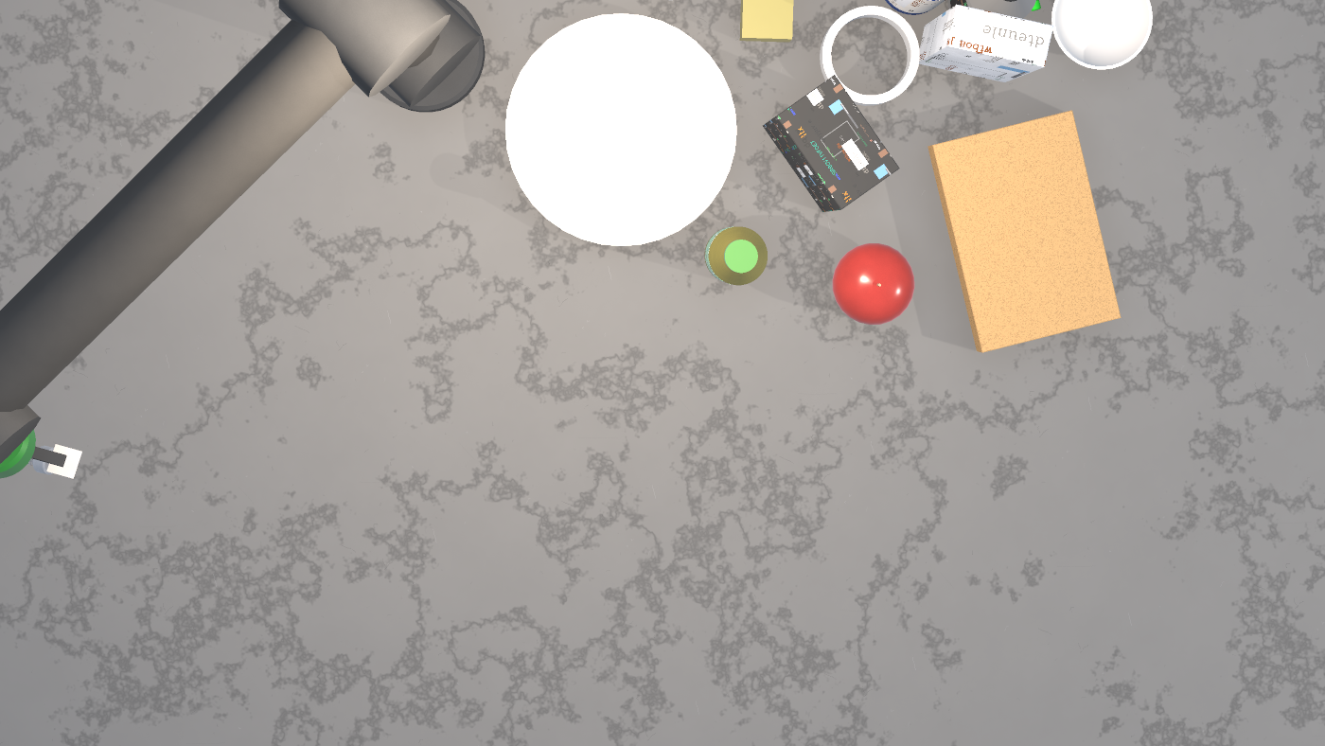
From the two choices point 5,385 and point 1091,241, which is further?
point 1091,241

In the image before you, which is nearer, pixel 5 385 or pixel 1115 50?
pixel 5 385

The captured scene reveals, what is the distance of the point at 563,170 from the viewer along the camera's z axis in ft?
6.597

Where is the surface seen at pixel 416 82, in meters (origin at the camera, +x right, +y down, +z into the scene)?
(-0.207, -0.245, 1.776)

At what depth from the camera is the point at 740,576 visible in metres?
2.046

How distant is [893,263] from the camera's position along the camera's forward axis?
1966 mm

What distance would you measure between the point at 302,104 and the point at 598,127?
500mm

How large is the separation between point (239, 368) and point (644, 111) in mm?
459

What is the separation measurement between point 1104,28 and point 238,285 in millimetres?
867

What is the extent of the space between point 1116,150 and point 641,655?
0.671 metres

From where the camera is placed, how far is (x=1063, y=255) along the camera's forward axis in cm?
200.3

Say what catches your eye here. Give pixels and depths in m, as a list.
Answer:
- box (831,146): 1.862 m

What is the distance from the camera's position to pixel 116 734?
2038mm

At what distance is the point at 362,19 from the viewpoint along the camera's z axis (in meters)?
1.521

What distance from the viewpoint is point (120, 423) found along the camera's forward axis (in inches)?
79.51

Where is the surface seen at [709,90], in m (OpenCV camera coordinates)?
(0.045, -0.269, 2.001)

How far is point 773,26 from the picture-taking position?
198.2cm
